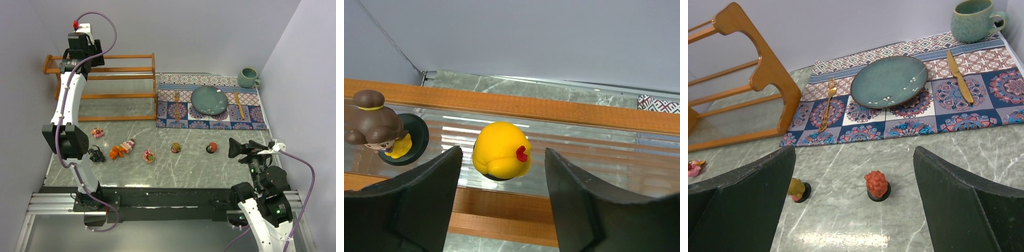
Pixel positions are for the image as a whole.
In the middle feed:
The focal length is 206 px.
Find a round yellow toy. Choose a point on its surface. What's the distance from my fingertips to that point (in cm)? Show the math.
Where the fingertips would meet: pixel (502, 151), depth ≈ 14.9 cm
Round yellow toy: pixel (500, 157), depth ≈ 11.5 cm
Ahead = object depth − fingertip depth = 11.5 − 14.9 = -3.4 cm
Right of the fingertips ≈ 0.0 cm
Down from the fingertips ≈ -0.1 cm
Straight-line distance = √(ahead² + right² + down²) = √((-3.4)² + 0.0² + (-0.1)²) = 3.4 cm
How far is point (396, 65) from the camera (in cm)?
44.7
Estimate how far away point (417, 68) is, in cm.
51.9
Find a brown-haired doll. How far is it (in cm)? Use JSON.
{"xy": [375, 128], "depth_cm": 12.8}
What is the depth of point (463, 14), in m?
0.342
